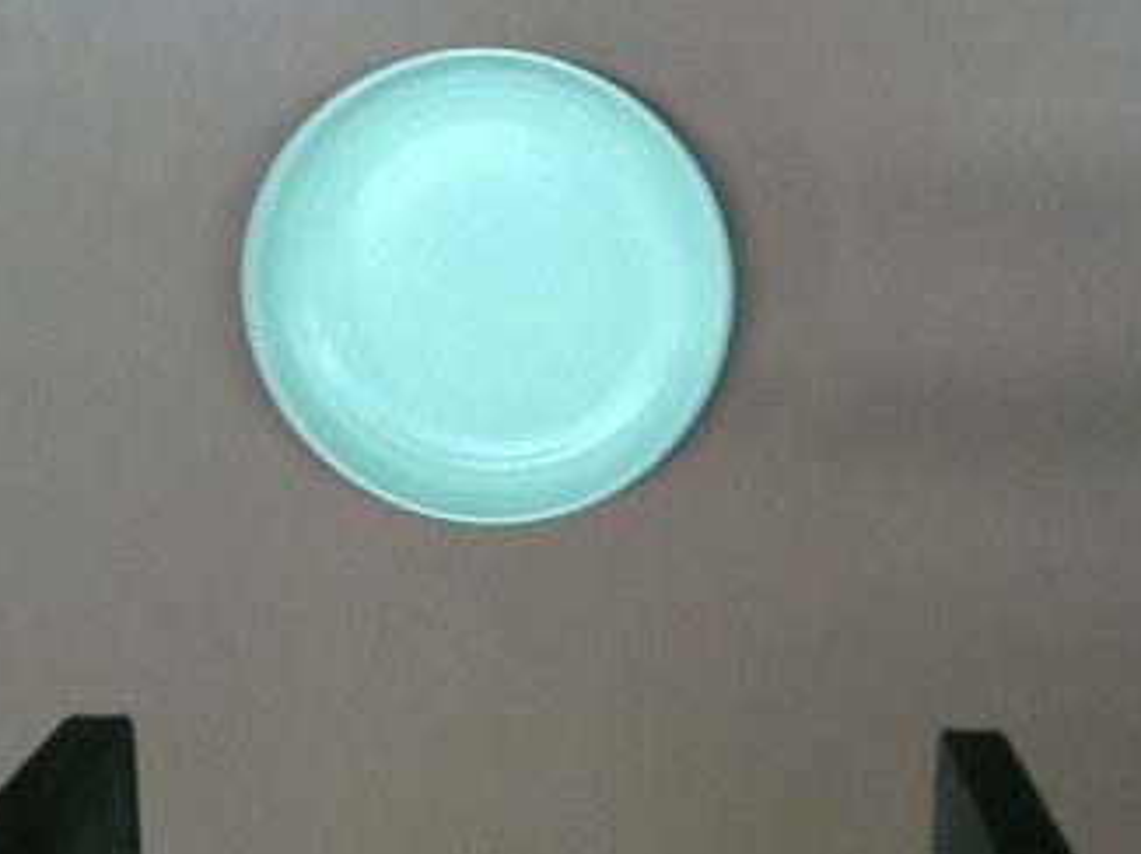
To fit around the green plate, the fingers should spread 20cm.
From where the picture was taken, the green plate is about 58cm away.
